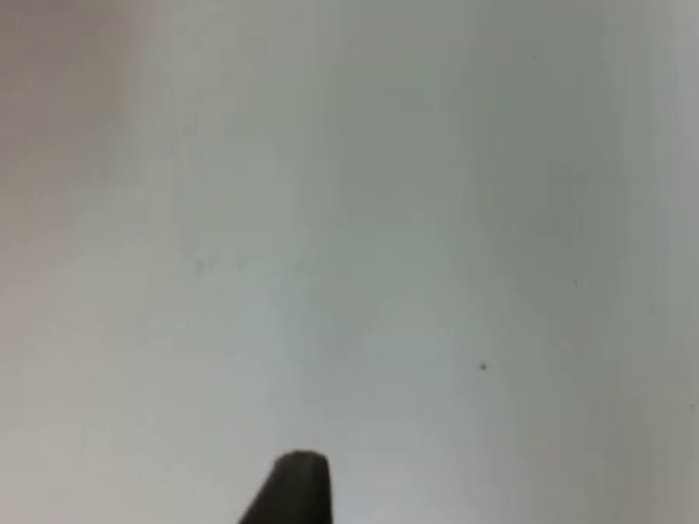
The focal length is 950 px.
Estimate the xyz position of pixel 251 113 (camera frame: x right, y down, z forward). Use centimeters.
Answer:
(-3.8, -5.9, 37.4)

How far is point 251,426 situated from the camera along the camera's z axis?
348 millimetres

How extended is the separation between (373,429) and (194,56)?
0.164 meters

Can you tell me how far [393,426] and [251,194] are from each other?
0.104 meters

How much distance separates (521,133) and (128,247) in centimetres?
15.7

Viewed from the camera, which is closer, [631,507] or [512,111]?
[631,507]

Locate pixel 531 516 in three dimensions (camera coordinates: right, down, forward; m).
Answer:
(0.063, 0.089, 0.330)

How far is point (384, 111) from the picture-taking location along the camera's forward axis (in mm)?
369

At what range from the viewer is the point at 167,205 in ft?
1.213

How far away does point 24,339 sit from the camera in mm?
364

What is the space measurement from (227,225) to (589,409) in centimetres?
15.1

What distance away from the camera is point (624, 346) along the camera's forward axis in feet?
1.114

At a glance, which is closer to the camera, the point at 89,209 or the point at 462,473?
the point at 462,473

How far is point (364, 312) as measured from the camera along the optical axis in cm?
35.3

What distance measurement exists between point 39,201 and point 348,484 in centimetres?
16.2

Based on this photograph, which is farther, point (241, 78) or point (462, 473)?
point (241, 78)

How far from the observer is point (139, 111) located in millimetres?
379

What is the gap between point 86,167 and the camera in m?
0.377

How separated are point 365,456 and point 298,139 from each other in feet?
0.406

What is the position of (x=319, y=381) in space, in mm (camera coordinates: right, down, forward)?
(-11, 44, 349)

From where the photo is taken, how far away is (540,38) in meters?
0.368
